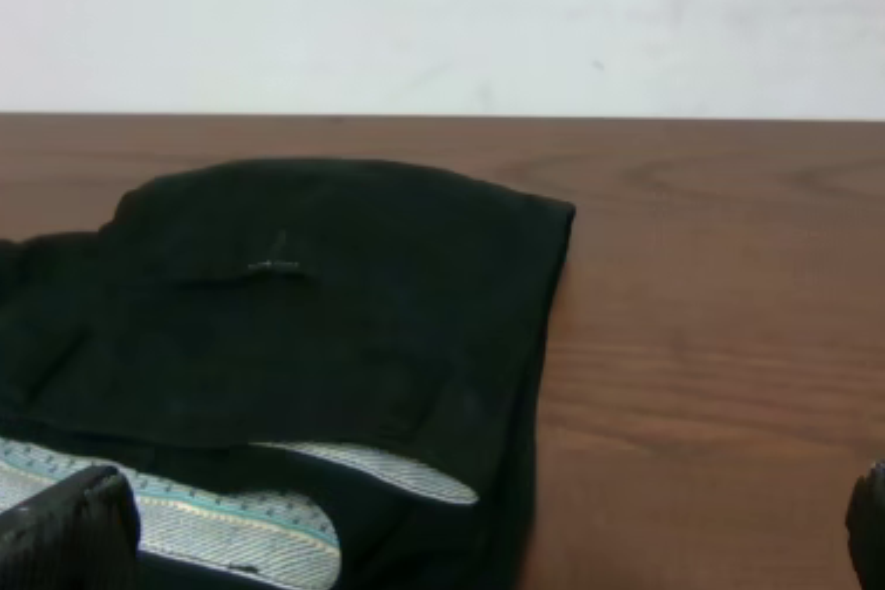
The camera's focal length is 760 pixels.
In the pointing direction, the distance still to close between the jaws and the black garment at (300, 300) is 206mm.
The lateral move that lines the hand up with the black garment is 82mm to the left.
